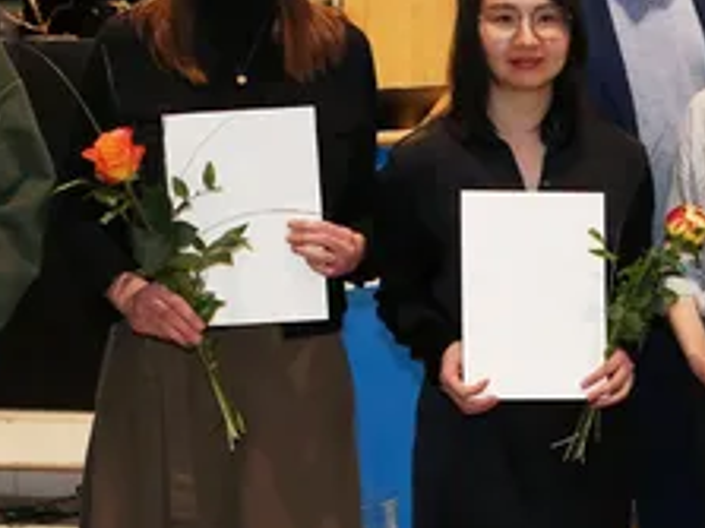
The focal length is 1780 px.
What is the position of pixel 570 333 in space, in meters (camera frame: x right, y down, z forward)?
(0.31, 0.10, 2.53)

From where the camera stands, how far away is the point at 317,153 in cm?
260

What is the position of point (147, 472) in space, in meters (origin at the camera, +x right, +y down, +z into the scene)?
(-0.30, 0.31, 2.70)

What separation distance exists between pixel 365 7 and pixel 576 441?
2.63m

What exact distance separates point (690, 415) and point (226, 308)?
943 mm

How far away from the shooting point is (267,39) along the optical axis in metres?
2.66

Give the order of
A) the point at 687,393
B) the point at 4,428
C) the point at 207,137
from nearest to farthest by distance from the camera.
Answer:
the point at 207,137 < the point at 687,393 < the point at 4,428

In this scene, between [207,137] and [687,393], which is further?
[687,393]

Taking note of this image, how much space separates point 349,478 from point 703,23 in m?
1.06

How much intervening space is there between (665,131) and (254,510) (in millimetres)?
1010

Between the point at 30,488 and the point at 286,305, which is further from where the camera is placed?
the point at 30,488

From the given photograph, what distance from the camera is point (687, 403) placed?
10.1 feet

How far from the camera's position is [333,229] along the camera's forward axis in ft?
8.44

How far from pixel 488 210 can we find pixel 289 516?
1.83 ft

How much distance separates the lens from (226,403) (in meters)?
2.58

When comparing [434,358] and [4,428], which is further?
[4,428]

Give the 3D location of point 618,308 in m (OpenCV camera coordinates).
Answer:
(0.37, 0.06, 2.49)

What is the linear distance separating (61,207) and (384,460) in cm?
118

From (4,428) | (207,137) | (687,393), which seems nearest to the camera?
(207,137)

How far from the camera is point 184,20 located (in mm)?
2637

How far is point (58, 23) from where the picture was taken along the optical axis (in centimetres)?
849

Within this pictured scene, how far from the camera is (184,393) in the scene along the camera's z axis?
105 inches

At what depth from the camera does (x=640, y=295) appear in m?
2.48
